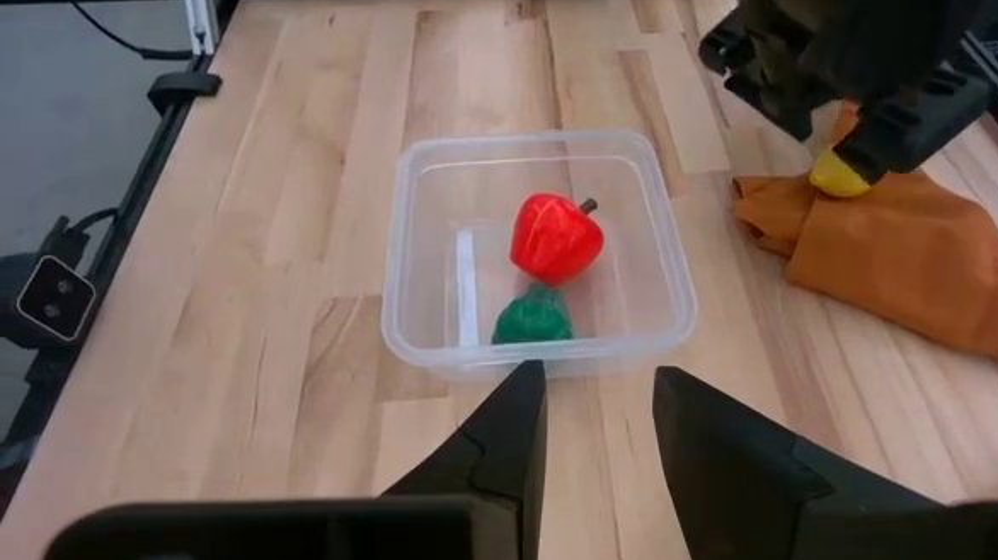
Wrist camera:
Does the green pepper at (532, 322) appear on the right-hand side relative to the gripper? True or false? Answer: False
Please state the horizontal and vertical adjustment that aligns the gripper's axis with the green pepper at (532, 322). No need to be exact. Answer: Left 1 inch / down 3 inches
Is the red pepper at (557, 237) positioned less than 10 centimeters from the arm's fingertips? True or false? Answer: False
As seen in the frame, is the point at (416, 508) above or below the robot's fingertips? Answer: Below
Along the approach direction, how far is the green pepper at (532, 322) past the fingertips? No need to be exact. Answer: About 8 inches
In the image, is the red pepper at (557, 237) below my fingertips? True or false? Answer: False
